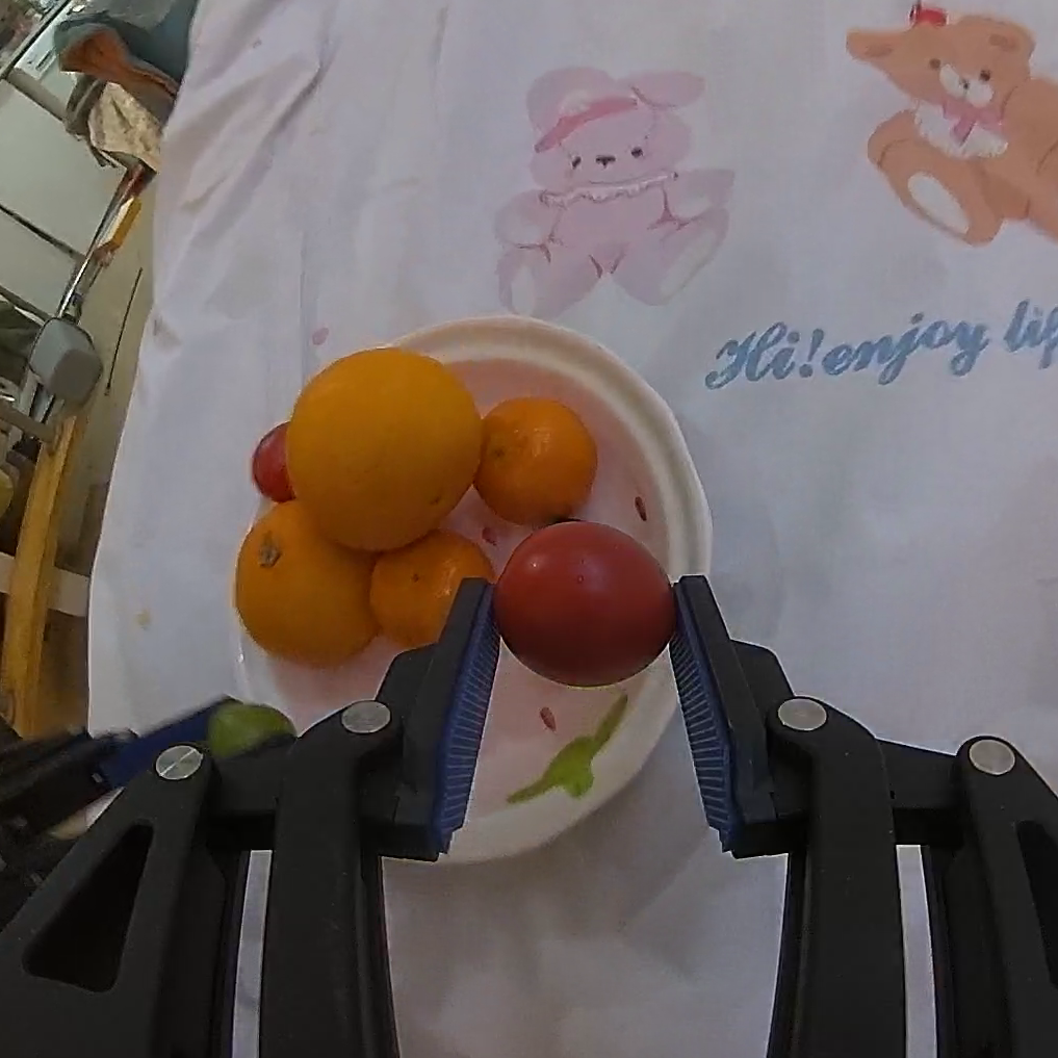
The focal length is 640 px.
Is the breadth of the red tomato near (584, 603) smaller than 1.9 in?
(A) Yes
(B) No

A

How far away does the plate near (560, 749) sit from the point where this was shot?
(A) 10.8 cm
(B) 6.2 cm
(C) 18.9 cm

C

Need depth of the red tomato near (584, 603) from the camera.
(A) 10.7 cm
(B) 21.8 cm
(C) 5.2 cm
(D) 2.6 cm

A

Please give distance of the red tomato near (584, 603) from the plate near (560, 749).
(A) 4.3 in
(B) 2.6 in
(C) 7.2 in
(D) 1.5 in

A

